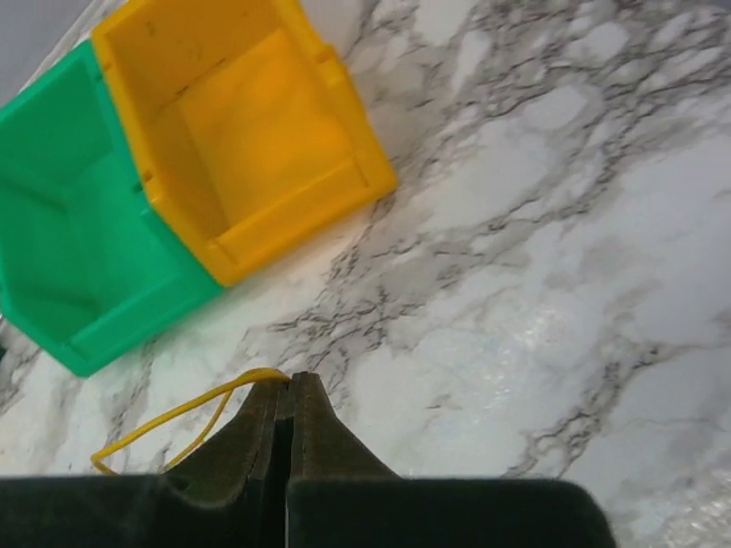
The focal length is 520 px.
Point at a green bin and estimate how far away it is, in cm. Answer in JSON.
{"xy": [94, 275], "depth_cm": 38.8}
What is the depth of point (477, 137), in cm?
30.2
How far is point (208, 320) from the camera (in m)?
0.35
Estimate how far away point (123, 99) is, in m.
0.30
